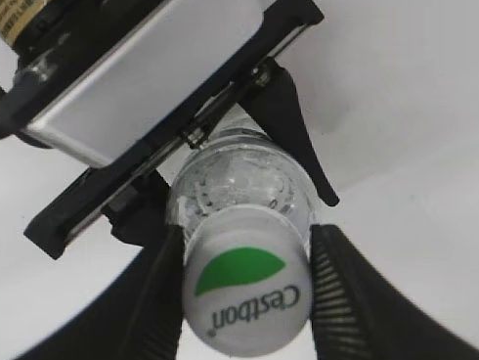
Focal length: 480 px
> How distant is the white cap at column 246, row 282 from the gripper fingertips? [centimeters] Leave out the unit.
1.8
